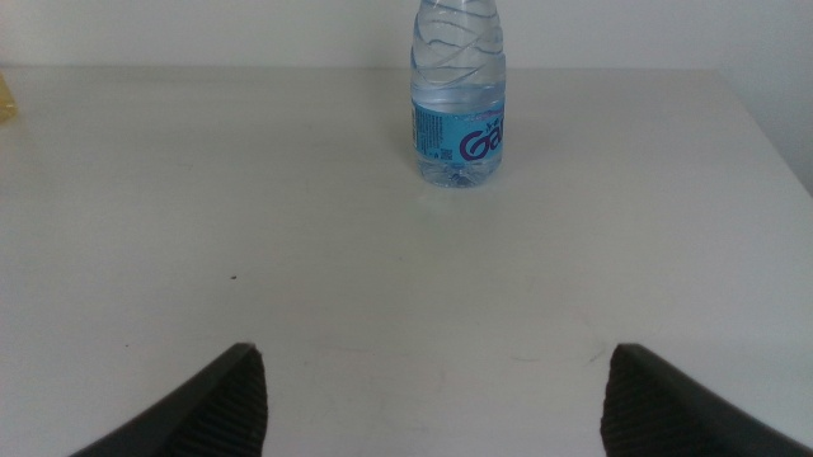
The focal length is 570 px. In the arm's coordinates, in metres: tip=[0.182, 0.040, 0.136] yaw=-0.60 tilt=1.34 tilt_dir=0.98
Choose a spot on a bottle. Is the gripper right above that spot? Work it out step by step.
Bottle: pixel (459, 57)
Going straight down, the gripper lands: below the image
Error right in the image ~ 0.025 m
Error up in the image ~ 0.295 m
Image right, in the arm's axes = (cos(yaw), sin(yaw)) = (cos(-0.60), sin(-0.60)) = (0.825, -0.565)
Image up, in the arm's axes = (-sin(yaw), cos(yaw)) = (0.565, 0.825)
Move = error right * image right + error up * image up = 0.025 * (0.825, -0.565) + 0.295 * (0.565, 0.825) = (0.187, 0.229) m
New position = tip + move = (0.182, 0.040) + (0.187, 0.229) = (0.369, 0.269) m
Distance to move = sqrt(0.187**2 + 0.229**2) = 0.296 m
Lined up (within 0.02 m)? 0.296 >= 0.02, so no
